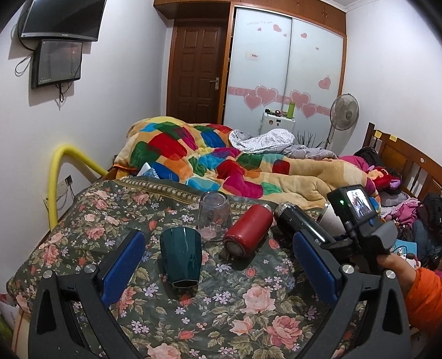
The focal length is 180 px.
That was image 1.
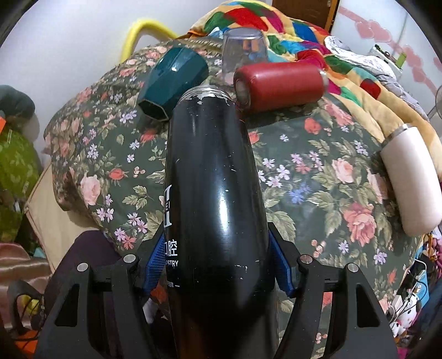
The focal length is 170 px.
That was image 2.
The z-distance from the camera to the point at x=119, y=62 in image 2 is 822 millimeters.
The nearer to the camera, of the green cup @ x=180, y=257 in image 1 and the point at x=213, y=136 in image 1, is the green cup @ x=180, y=257 in image 1.
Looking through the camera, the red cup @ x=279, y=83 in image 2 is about 150 millimeters away.
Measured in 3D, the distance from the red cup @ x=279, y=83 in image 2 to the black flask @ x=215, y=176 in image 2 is 139 millimeters.
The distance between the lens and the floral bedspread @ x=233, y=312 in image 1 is 215 millimeters.
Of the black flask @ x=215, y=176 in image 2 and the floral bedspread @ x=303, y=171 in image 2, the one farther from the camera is the floral bedspread.
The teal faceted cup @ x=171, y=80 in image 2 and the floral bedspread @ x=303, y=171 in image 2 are 173 millimeters apart.
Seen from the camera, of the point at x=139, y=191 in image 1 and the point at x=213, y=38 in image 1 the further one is the point at x=213, y=38 in image 1.
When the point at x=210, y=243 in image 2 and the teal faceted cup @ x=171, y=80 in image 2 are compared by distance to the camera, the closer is the point at x=210, y=243 in image 2.
